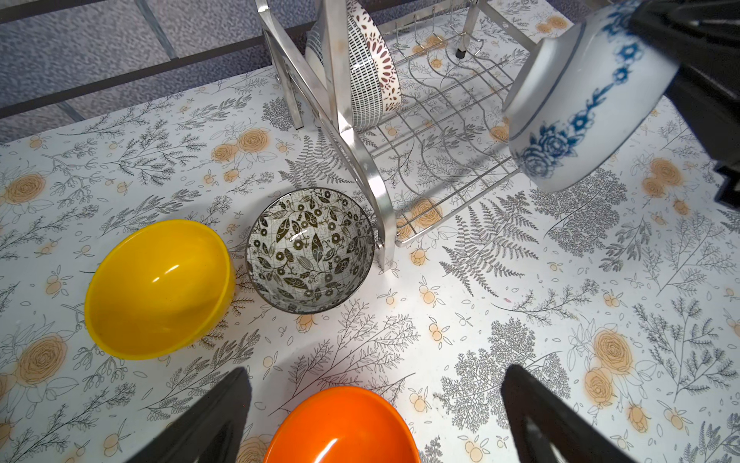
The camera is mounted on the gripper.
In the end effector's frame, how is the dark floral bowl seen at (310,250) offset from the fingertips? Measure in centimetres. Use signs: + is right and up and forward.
[-7.1, -6.3, 18.8]
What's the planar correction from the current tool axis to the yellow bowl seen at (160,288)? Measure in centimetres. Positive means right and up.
[-21.0, -7.6]
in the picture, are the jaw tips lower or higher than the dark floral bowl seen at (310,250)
Lower.
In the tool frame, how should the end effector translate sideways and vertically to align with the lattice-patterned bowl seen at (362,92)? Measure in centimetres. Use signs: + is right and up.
[-1.1, 8.6]
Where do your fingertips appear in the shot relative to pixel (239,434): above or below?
Above.
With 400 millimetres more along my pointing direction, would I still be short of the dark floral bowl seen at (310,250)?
No.
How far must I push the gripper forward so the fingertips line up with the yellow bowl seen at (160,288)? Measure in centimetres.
14.2
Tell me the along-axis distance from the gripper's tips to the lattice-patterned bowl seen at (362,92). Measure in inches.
8.7
